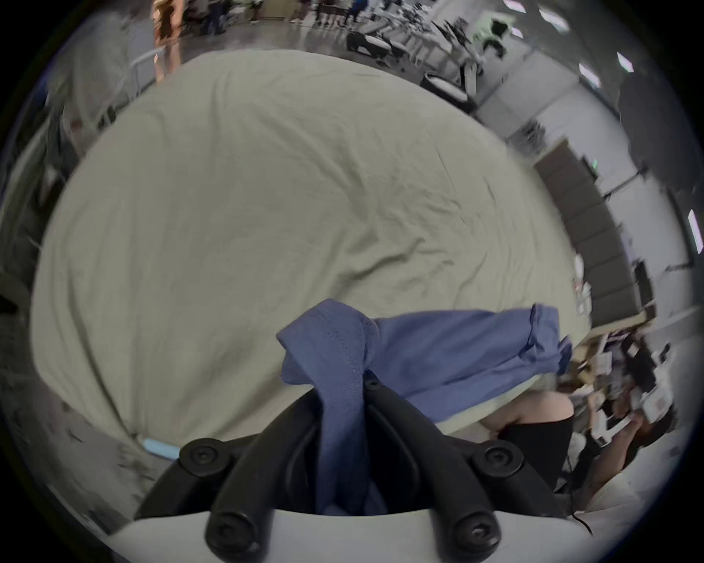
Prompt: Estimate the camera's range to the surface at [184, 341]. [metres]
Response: It's 0.162 m away.

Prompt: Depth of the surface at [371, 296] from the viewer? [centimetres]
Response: I'd say 24.0 cm.

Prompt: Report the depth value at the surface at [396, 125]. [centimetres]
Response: Approximately 40.2 cm.

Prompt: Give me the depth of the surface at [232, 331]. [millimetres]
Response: Somewhere near 182 mm.

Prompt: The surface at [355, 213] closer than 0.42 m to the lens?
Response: Yes

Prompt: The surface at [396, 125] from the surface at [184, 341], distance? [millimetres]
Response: ~570 mm

